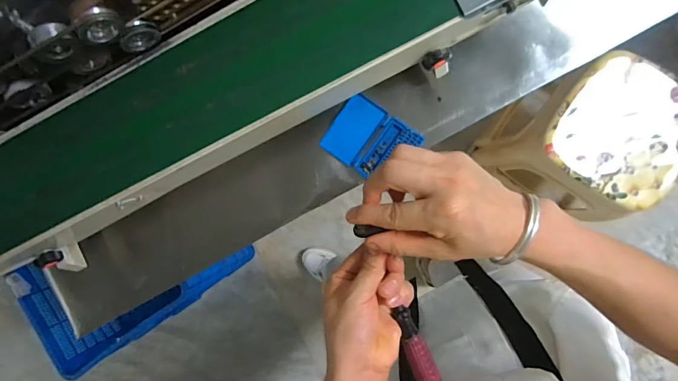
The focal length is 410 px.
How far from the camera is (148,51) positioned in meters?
0.521

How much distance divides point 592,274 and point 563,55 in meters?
0.391

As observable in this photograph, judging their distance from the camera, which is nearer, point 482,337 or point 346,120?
point 482,337

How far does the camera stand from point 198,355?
1.425 metres

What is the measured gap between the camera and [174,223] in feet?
2.133

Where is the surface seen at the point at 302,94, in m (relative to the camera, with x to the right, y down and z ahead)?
(-0.044, -0.117, 0.501)

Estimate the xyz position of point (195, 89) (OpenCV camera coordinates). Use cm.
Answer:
(-17.9, -12.6, 51.2)

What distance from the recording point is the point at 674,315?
322 mm

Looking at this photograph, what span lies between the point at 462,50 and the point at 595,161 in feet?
1.547

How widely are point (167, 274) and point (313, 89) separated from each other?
39.5 cm

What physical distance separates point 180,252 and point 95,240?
148 millimetres

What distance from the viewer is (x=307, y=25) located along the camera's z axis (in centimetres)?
48.3

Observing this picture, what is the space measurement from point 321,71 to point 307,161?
0.167 m

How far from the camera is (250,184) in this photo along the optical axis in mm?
631

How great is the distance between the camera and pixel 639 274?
1.076ft

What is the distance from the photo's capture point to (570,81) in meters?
0.890

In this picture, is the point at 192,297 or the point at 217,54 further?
the point at 192,297

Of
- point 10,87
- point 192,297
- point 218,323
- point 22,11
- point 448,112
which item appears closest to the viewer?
point 22,11

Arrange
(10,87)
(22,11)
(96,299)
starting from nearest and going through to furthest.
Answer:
(22,11)
(10,87)
(96,299)

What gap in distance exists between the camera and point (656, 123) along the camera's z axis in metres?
0.843

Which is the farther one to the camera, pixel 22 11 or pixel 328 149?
pixel 328 149

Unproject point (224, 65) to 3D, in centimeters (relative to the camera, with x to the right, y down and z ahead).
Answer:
(-14.1, -15.4, 50.3)

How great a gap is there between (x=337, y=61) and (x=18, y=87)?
0.387m
